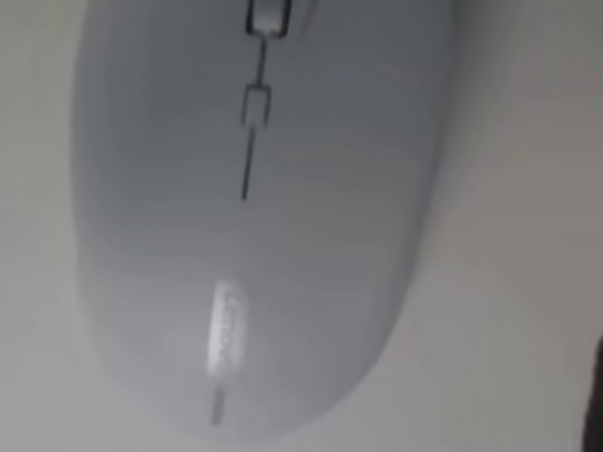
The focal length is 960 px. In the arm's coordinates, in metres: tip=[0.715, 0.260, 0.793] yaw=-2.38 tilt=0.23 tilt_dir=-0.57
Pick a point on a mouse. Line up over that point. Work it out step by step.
Mouse: at (257, 135)
Going straight down, the gripper lands at: (264, 292)
Offset right in the image ≈ -0.001 m
Offset up in the image ≈ 0.025 m
Image right, in the arm's axes = (cos(yaw), sin(yaw)) = (cos(-2.38), sin(-2.38)) = (-0.724, -0.690)
Image up, in the arm's axes = (-sin(yaw), cos(yaw)) = (0.690, -0.724)
Move = offset right × image right + offset up × image up = -0.001 × (-0.724, -0.690) + 0.025 × (0.690, -0.724) = (0.018, -0.017) m
New position = tip + move = (0.715, 0.260) + (0.018, -0.017) = (0.733, 0.243) m
Length of the move = √(0.018² + (-0.017)²) = 0.025 m
Lined up already (within 0.02 m)? 0.025 ≥ 0.02, so no
